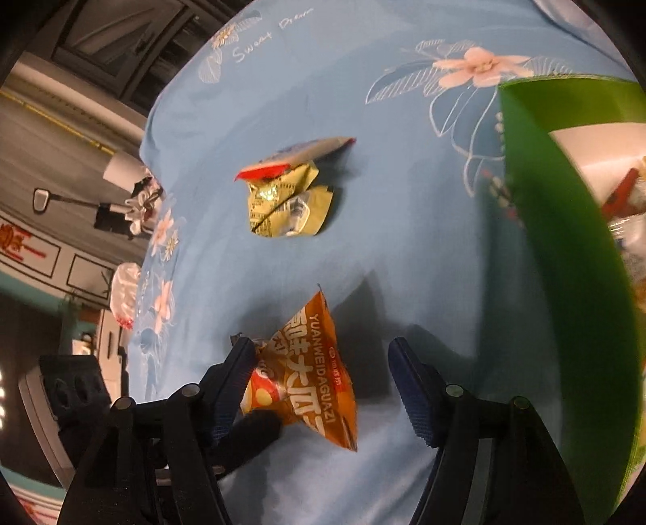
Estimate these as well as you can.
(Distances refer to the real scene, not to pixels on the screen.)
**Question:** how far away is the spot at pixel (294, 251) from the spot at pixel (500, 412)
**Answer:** 6.9 inches

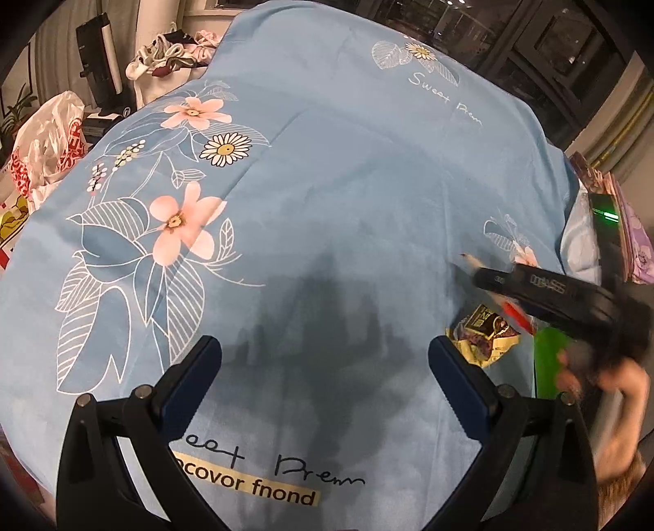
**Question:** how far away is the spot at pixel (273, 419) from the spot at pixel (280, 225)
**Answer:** 6.3 inches

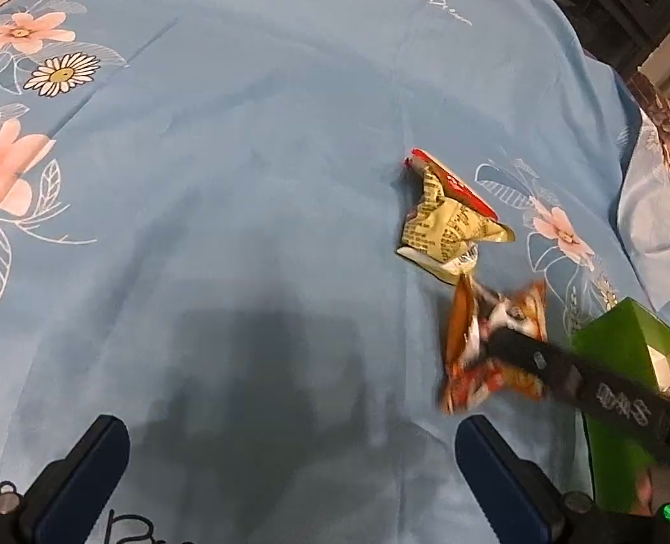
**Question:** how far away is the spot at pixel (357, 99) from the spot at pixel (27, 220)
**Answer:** 12.1 inches

